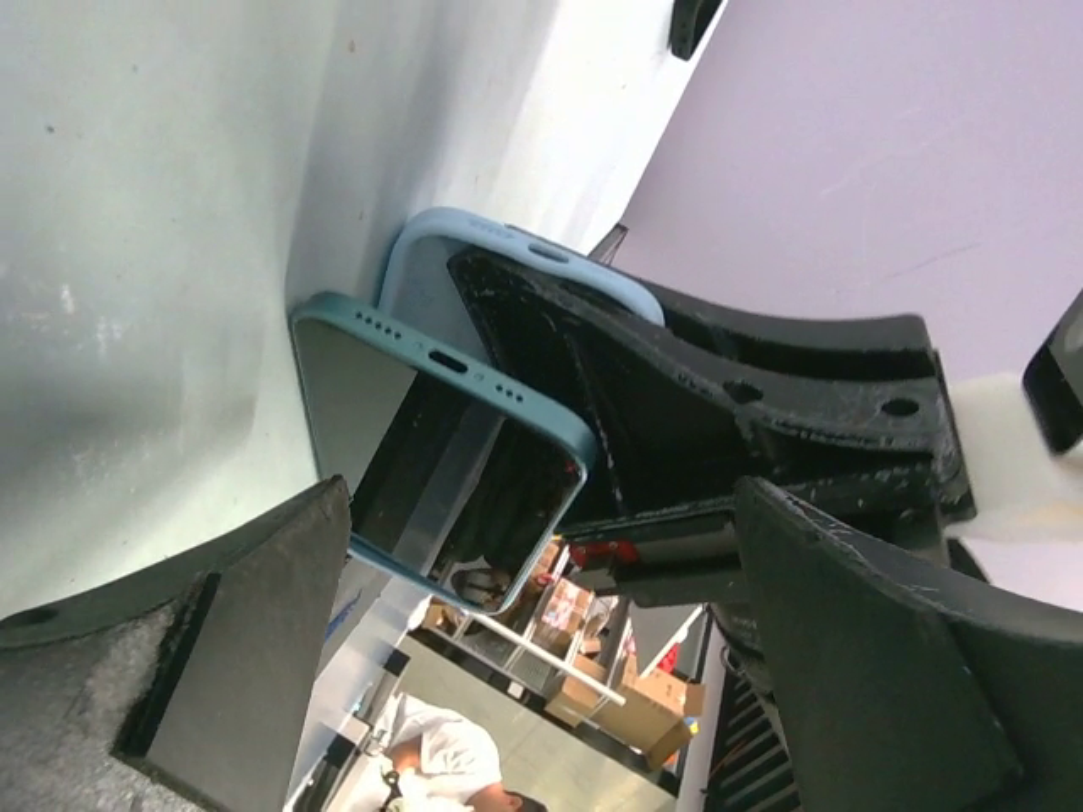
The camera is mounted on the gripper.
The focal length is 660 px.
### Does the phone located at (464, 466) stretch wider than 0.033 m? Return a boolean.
true

